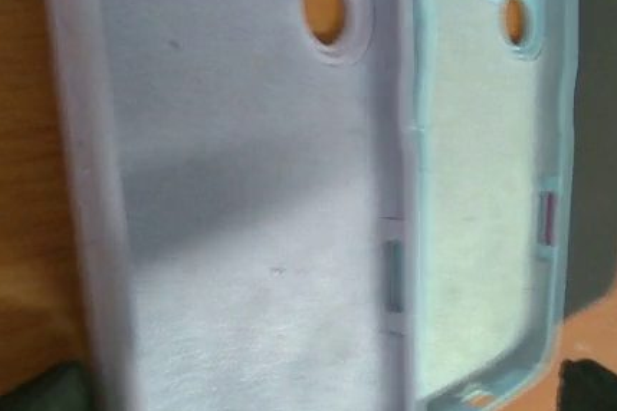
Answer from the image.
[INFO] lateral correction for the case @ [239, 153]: left
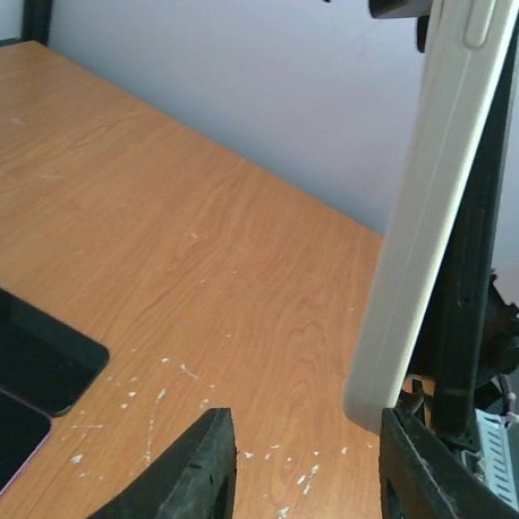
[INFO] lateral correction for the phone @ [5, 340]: left
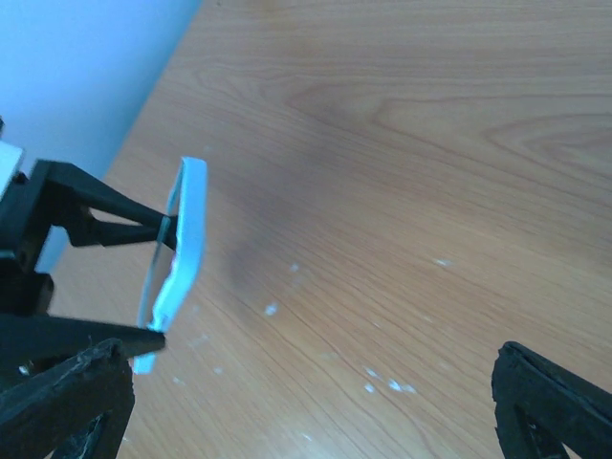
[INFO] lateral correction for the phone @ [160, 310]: left
